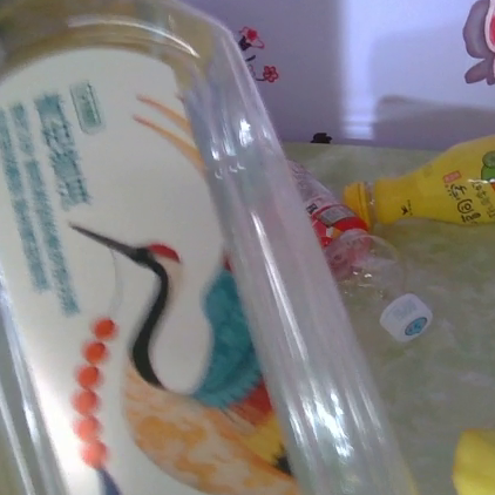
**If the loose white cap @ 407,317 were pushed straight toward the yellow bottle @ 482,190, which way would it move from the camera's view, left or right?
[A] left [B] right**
B

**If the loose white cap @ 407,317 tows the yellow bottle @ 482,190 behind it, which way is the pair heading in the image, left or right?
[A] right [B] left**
B

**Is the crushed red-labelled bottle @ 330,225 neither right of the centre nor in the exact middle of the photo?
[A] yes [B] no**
B

